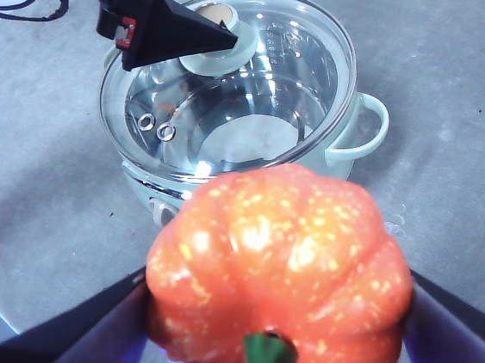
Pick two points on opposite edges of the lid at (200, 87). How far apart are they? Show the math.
Real size ≈ 24.1 cm
Edges: (100, 106), (354, 59)
Apparent size = √((354 - 100)² + (106 - 59)²) = 258 px
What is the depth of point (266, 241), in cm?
9.8
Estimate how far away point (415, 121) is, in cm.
48.5
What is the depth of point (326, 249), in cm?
9.8
